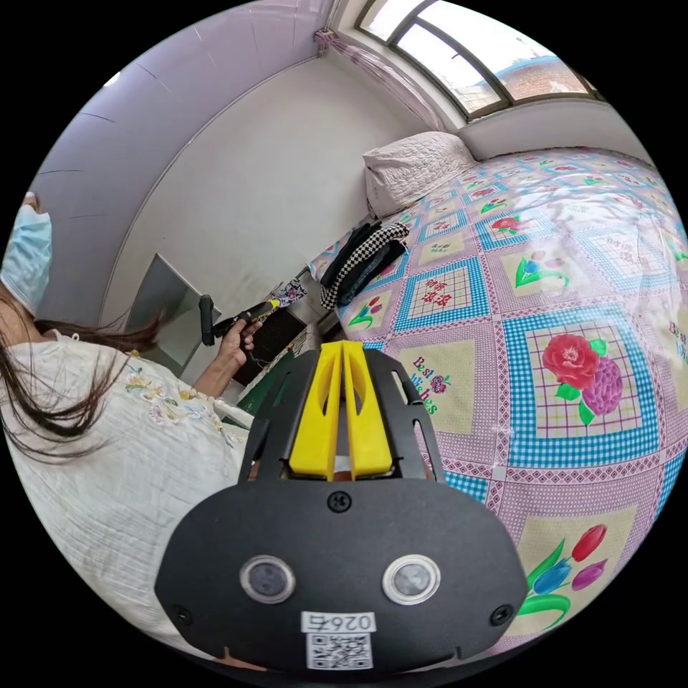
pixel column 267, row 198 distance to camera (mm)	1540
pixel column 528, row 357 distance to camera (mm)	218
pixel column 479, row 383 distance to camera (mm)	255
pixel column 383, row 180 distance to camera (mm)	1190
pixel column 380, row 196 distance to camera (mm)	1315
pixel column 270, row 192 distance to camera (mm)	1507
